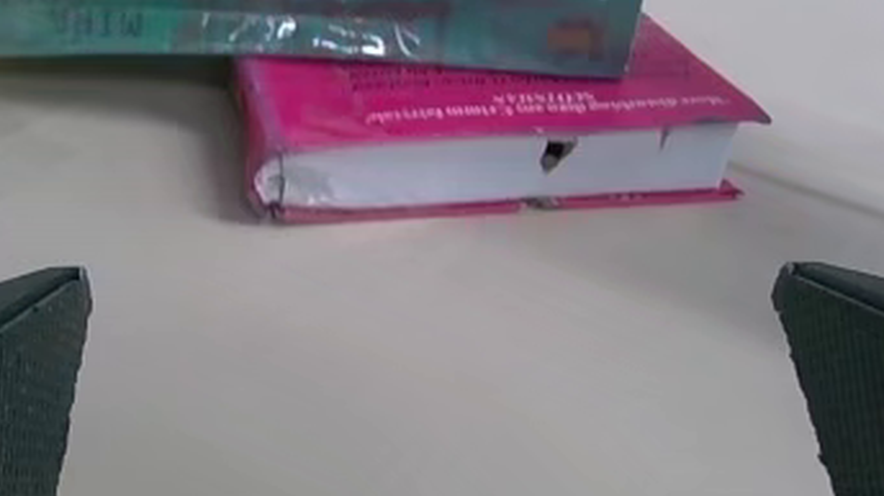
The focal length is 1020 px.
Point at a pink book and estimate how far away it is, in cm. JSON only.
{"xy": [350, 140], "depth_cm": 27.9}
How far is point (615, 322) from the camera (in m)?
0.259
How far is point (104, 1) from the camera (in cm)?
31.0
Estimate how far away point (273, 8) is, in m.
0.304
